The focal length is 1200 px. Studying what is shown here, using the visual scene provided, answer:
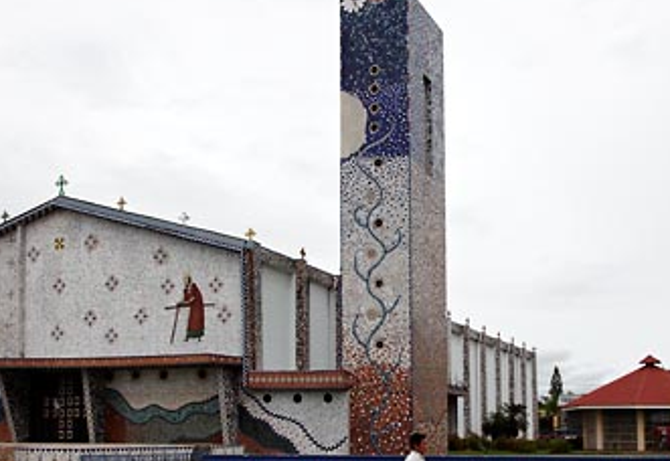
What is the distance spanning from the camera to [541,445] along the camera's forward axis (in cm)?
4195

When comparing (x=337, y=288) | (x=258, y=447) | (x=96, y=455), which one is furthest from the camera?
(x=337, y=288)

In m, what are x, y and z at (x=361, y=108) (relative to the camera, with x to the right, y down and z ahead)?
(0.73, -3.40, 33.35)

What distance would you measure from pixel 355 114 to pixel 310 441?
9.41 meters

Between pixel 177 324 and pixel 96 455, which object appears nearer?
pixel 96 455

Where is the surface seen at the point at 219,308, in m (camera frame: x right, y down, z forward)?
(-3.49, 2.37, 37.19)

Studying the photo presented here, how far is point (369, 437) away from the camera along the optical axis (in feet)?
109

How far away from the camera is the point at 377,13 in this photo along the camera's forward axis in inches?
1308

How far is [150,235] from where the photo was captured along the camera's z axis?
127 ft

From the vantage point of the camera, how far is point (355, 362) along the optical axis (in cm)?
3318

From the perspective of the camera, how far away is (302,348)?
3932 centimetres

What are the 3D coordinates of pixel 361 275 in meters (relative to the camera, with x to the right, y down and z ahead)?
(0.73, 1.25, 33.06)

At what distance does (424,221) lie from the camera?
33.5 metres

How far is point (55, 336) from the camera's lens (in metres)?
39.6

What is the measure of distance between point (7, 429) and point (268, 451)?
30.6ft

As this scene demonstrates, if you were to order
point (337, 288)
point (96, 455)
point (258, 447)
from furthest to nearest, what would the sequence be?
point (337, 288) → point (258, 447) → point (96, 455)

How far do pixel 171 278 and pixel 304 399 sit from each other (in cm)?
637

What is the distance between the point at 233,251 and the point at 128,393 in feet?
18.5

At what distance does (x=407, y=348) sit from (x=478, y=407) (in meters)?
25.4

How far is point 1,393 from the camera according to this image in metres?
39.3

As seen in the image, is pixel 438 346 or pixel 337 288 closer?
pixel 438 346

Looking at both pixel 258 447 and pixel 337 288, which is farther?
pixel 337 288

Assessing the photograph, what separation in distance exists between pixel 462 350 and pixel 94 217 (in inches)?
812
